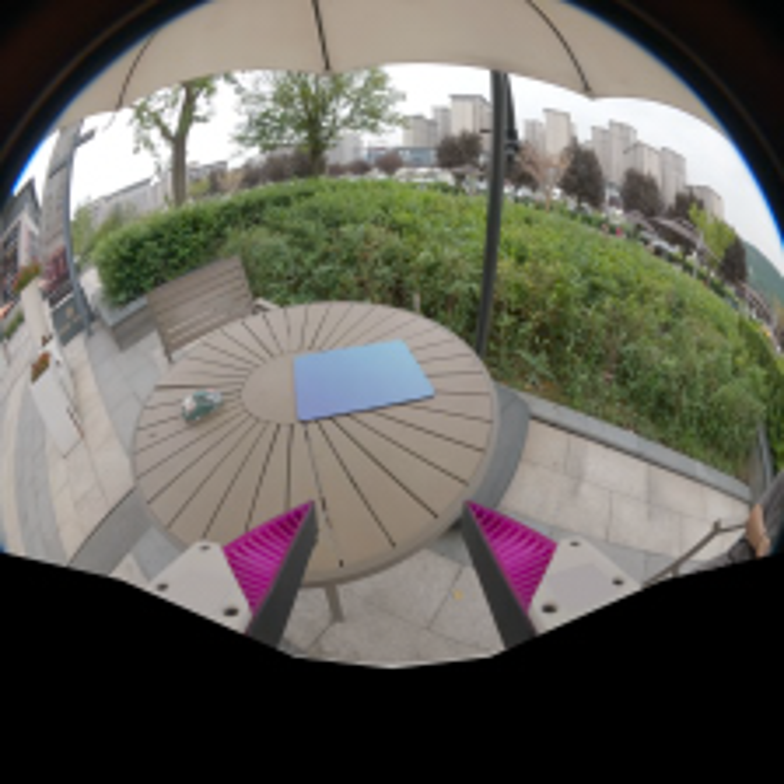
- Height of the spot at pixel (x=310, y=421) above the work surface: 0.0 centimeters
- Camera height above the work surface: 38.5 centimeters
